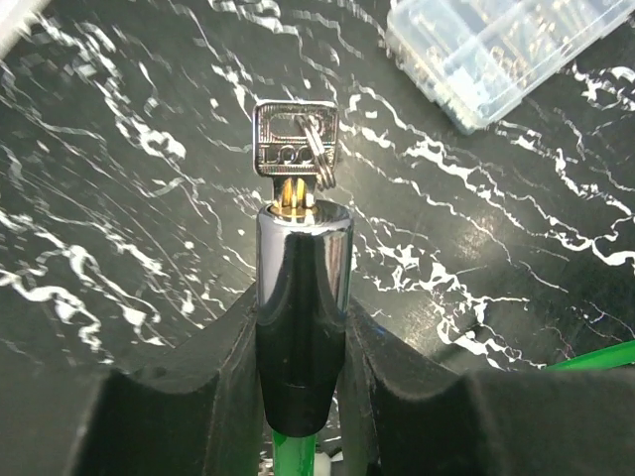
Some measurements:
please estimate depth for the spot at pixel (x=592, y=45)
Round it. Tell me briefly.
Roughly 17 inches from the viewpoint.
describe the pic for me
A dark gripper is at a shiny metal lock cylinder with a key in it, above a black marble-patterned surface with a clear plastic box near the top right.
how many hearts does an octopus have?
An octopus has three hearts.
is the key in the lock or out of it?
The key is inserted in the lock.
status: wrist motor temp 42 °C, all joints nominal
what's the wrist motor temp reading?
42 °C
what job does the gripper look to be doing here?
Handling a lock with a key
Compare the depth of the probably slick lock barrel located at (x=303, y=248) and the spot located at (x=72, y=208); which is closer to the camera? Tell me briefly.
That's the probably slick lock barrel.
